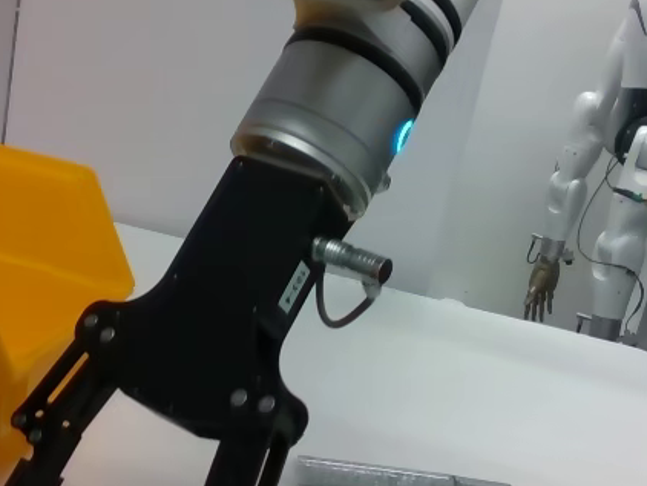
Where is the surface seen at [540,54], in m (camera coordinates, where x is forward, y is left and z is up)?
(2.494, -0.570, 0.497)

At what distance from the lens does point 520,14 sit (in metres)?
2.471

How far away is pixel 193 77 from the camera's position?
0.803 metres

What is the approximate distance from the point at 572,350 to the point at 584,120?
1709 millimetres

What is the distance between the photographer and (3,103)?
0.809 meters

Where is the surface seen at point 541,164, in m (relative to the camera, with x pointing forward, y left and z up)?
(2.577, -0.594, 0.213)

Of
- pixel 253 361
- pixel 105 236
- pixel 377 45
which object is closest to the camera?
pixel 253 361

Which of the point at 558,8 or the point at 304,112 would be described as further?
the point at 558,8

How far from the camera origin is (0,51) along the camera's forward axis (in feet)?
2.571

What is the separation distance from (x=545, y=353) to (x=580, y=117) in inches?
68.71

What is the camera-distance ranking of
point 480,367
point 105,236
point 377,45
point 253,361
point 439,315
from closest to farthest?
1. point 253,361
2. point 377,45
3. point 105,236
4. point 480,367
5. point 439,315

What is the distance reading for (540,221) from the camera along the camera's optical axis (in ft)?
8.568

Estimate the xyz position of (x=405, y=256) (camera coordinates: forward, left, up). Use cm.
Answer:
(83.7, -7.3, -1.2)

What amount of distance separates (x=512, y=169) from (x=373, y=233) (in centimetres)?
183.1

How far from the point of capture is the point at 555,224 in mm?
2490

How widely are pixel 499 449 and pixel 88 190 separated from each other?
0.926 ft

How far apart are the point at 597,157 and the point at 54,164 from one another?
206.7cm

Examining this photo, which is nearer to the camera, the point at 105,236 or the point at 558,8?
the point at 105,236

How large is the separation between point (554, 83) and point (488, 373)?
1.971 metres

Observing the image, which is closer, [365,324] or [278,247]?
[278,247]

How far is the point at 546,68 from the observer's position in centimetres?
250.2

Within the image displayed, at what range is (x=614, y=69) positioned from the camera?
2220 millimetres

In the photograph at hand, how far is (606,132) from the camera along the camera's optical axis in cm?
228.8
